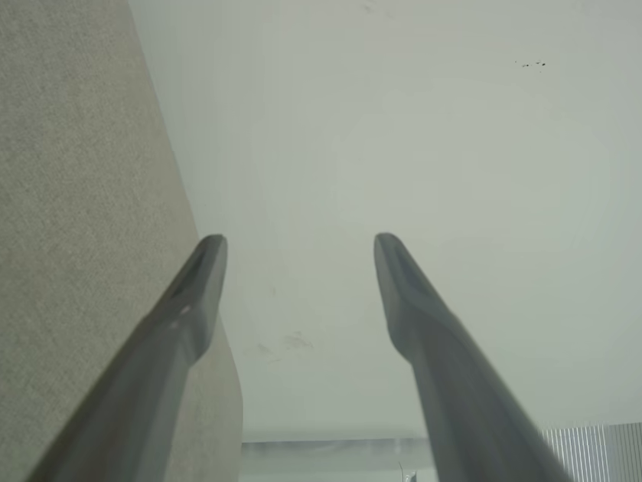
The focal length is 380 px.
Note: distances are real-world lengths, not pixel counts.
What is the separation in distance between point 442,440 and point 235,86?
1.896 feet

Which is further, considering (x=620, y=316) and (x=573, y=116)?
(x=620, y=316)

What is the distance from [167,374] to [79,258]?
0.20 metres

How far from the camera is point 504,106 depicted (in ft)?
1.93

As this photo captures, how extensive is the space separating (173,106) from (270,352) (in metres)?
0.64

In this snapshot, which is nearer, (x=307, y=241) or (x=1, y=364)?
(x=1, y=364)

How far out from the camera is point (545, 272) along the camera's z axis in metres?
0.80

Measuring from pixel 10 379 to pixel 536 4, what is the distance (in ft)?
2.23

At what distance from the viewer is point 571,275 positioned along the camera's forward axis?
2.658 feet

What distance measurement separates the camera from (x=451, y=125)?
0.61 meters

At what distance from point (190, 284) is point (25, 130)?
0.17 m

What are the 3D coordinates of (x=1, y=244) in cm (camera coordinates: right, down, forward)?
(-15.2, 0.2, 17.0)

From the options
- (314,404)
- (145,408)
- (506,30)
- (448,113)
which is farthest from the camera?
(314,404)

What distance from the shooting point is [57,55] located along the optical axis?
0.21m

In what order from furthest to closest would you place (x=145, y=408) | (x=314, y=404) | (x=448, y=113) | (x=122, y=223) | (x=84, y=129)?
1. (x=314, y=404)
2. (x=448, y=113)
3. (x=122, y=223)
4. (x=84, y=129)
5. (x=145, y=408)

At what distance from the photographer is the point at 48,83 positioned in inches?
7.97

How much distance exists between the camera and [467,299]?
2.788 feet

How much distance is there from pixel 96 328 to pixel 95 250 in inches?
2.00

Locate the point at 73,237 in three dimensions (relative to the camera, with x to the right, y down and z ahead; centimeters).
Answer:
(-14.9, -0.2, 22.1)

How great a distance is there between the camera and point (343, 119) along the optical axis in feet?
1.95

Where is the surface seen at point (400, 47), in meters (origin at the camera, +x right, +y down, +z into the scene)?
(0.115, -0.281, 0.530)

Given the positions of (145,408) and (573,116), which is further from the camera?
(573,116)

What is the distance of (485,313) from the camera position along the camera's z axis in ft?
2.87
